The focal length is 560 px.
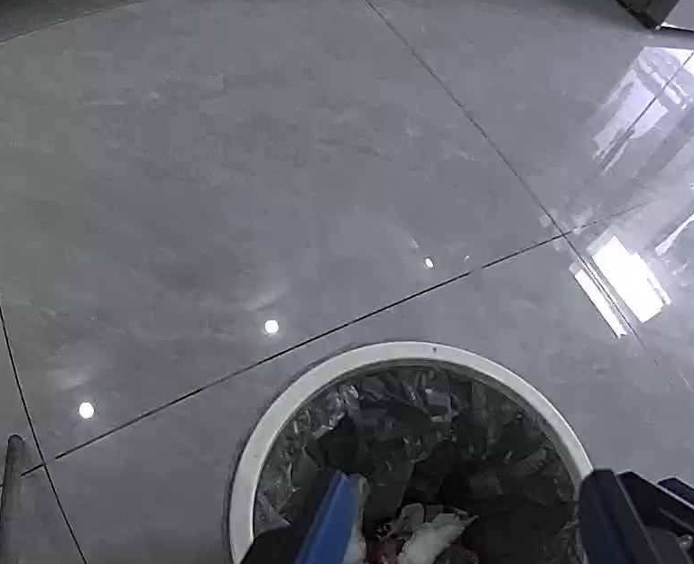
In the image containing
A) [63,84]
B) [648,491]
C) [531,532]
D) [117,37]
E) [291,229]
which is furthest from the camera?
[117,37]

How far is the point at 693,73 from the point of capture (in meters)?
1.400

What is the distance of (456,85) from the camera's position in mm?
992

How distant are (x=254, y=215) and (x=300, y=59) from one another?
0.366m

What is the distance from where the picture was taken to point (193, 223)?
70.5cm

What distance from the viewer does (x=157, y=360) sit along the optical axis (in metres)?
0.599

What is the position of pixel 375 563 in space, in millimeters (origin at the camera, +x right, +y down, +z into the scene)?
(15, 221, 398)

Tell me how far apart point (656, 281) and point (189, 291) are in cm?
74.1

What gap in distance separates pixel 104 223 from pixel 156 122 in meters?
0.196

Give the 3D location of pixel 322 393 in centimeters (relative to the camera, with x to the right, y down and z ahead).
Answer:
(-1.6, 7.0, 34.6)

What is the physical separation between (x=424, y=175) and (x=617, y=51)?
35.15 inches

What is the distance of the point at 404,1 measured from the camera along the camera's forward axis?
1134 millimetres

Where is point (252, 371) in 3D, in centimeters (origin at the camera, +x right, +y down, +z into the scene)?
(-10.9, 9.8, 61.6)

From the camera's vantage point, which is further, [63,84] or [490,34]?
[490,34]

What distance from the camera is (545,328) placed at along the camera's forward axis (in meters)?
0.733

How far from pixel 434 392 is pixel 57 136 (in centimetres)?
69.3

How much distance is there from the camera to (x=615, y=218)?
0.899 meters

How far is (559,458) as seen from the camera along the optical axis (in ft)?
1.159

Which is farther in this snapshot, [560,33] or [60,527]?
[560,33]

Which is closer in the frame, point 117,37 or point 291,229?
point 291,229

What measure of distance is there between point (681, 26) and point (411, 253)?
4.888ft

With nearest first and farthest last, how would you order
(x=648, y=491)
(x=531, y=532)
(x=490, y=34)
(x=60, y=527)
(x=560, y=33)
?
(x=648, y=491)
(x=531, y=532)
(x=60, y=527)
(x=490, y=34)
(x=560, y=33)

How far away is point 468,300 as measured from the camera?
73.1 cm
